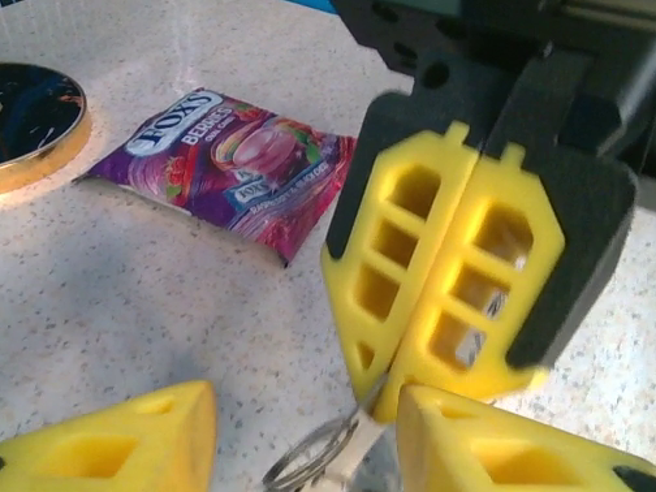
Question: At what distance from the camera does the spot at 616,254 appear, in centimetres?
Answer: It's 8.7cm away.

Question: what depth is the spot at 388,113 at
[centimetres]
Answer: Estimated at 10.3cm.

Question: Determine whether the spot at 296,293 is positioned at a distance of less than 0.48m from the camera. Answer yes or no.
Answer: yes

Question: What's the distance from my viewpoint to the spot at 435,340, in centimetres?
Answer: Maybe 10.3cm.

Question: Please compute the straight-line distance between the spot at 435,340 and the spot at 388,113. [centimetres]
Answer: Best guess: 4.6cm.

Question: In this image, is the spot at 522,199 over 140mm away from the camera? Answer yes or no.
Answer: no

